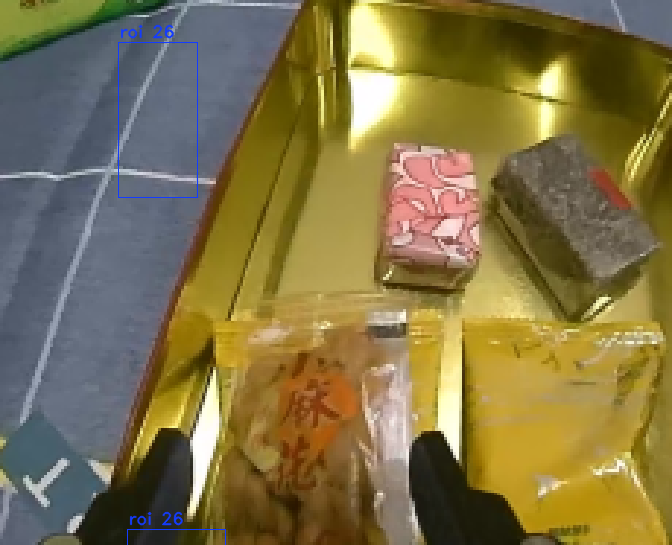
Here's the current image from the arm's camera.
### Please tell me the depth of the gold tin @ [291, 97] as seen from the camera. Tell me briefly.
About 8.0 in.

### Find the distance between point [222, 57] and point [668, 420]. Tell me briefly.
My estimate is 9.9 in.

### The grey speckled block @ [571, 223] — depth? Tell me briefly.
6.8 in.

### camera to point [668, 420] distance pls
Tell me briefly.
Its depth is about 6.5 in.

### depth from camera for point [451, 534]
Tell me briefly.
Somewhere near 3.3 in.

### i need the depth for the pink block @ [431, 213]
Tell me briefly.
Close to 7.1 in.

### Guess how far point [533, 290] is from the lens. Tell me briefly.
Depth: 7.6 in.

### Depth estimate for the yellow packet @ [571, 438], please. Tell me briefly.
Roughly 5.8 in.

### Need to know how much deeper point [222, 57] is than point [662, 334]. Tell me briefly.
Around 3.0 in, I think.

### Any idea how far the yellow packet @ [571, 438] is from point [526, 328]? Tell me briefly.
I get 1.8 in.

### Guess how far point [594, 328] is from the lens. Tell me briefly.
Its depth is about 7.1 in.

